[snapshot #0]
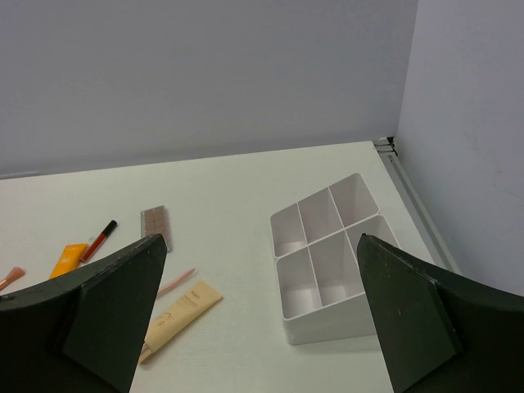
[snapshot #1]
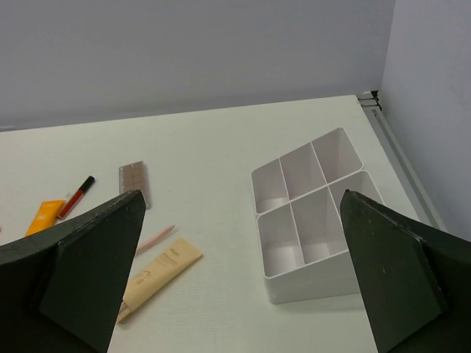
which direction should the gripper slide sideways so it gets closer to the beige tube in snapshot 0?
left

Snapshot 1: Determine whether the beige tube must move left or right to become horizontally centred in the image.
right

